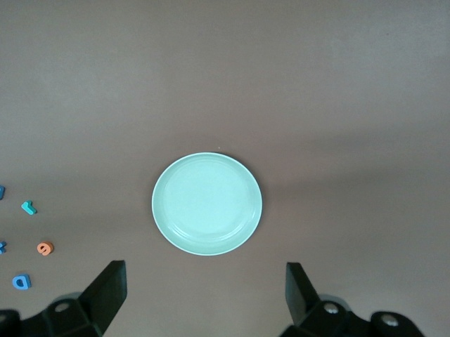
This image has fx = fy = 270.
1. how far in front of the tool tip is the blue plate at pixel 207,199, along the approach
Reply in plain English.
Looking down the gripper's axis, the fingertips are behind the blue plate at pixel 207,199 by 13.3 in.
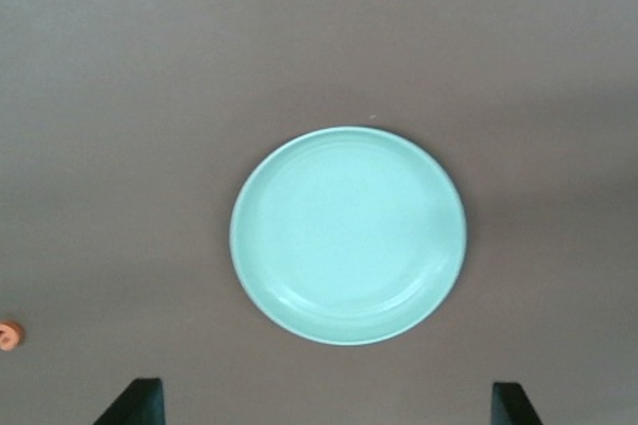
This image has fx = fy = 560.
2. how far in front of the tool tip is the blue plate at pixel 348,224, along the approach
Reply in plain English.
Looking down the gripper's axis, the fingertips are behind the blue plate at pixel 348,224 by 12.9 in.
